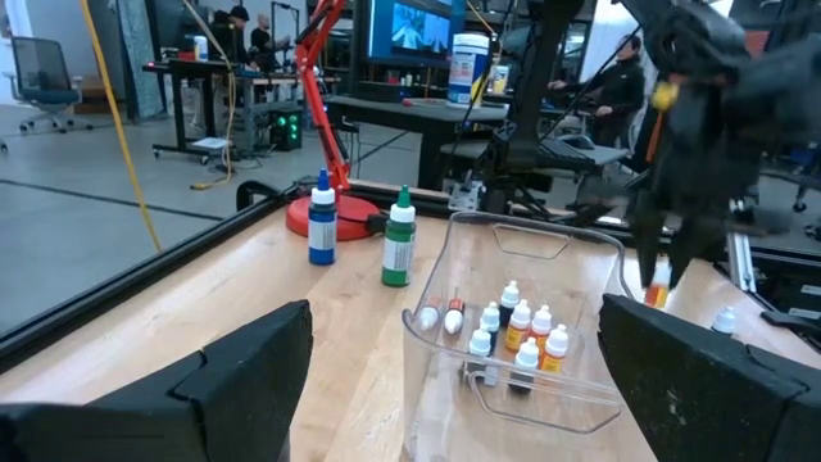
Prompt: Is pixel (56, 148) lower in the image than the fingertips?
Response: no

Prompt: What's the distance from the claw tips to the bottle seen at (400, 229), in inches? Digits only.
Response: 14.0

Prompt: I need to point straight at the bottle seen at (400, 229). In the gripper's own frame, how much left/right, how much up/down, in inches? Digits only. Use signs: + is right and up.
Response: -1.0, -3.8

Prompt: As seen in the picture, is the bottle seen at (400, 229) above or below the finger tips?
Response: above

